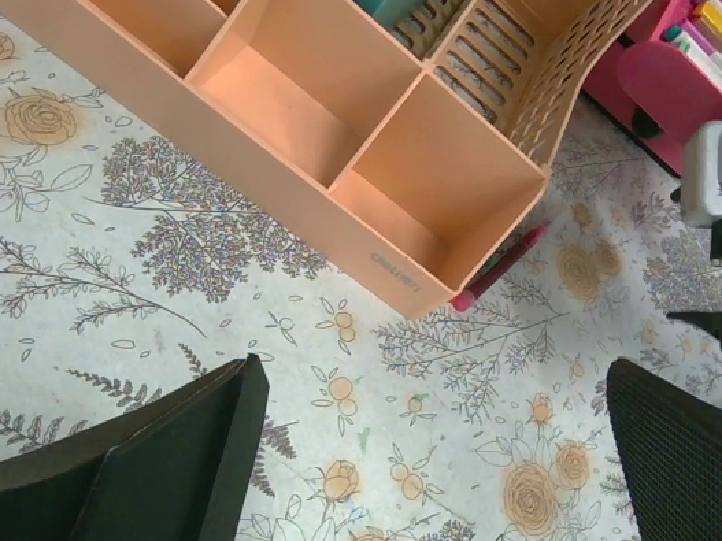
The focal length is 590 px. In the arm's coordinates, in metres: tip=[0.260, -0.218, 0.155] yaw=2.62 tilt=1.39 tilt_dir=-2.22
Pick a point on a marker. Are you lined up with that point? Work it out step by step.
Marker: pixel (525, 244)
Going straight down, the gripper lands at: (253, 461)
Error right in the picture ≈ 0.158 m
Error up in the picture ≈ 0.159 m
Picture right, in the arm's axes = (cos(yaw), sin(yaw)) = (cos(2.62), sin(2.62)) = (-0.867, 0.498)
Picture up, in the arm's axes = (-sin(yaw), cos(yaw)) = (-0.498, -0.867)
Move = error right · picture right + error up · picture up = 0.158 · (-0.867, 0.498) + 0.159 · (-0.498, -0.867) = (-0.216, -0.059) m
New position = tip + move = (0.260, -0.218) + (-0.216, -0.059) = (0.044, -0.277) m
Distance to move = √((-0.216)² + (-0.059)²) = 0.224 m
Lined up (within 0.02 m)? 0.224 ≥ 0.02, so no
